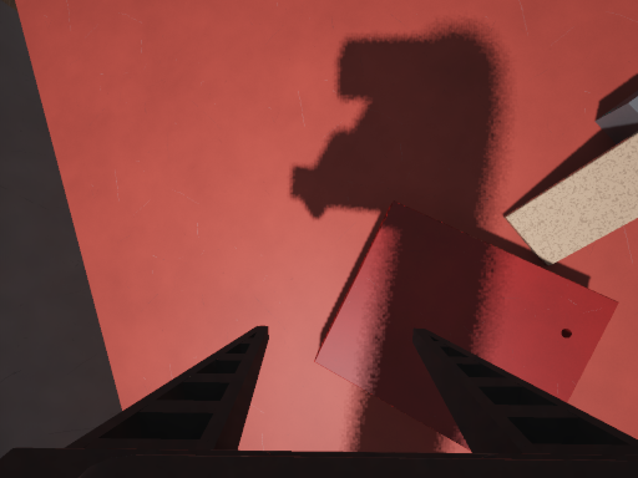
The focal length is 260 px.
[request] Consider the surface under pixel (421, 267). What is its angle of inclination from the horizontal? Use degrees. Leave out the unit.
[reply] 0
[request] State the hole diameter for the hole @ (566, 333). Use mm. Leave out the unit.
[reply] 5
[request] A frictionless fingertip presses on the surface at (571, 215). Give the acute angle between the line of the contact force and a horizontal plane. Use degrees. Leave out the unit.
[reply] 75
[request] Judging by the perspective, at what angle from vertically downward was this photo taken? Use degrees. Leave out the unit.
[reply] 8
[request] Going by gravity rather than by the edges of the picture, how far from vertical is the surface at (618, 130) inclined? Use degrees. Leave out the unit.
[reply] 0
